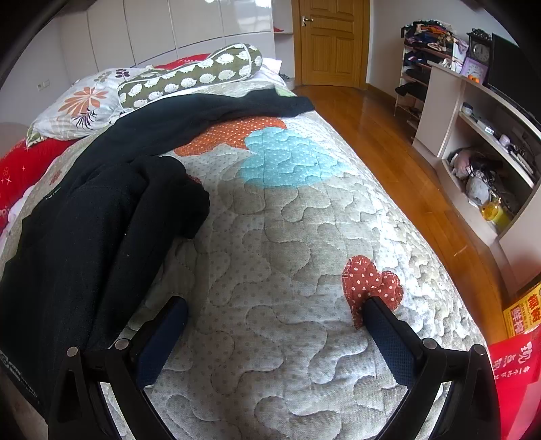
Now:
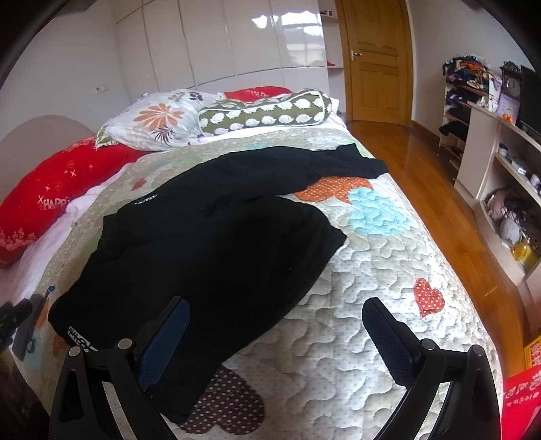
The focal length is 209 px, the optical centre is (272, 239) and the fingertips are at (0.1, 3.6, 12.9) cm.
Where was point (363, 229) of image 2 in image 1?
[258, 181]
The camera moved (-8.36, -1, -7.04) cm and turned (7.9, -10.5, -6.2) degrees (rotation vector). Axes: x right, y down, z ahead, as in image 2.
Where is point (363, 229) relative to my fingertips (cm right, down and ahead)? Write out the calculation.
Match in image 1: (258, 181)
Lens distortion: too large to triangulate
Estimated depth ≈ 22.4 cm
Right of the camera ≈ 10.5 cm
Down from the camera ≈ -1.1 cm
Offset = (right, down, depth) - fingertips = (10.5, -1.1, 22.4) - (0.1, 3.6, 12.9) = (10.4, -4.7, 9.5) cm
Would closing now pinch that exact spot? no
